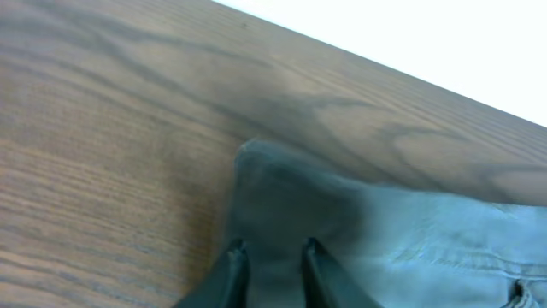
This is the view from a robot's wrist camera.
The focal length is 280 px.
Quick check: fingertips to the grey cloth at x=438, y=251, along the approach axis, how far?
About 4 inches, forward only.
Sideways, where's the grey cloth compared to the fingertips?
Best guess: 5 inches right.
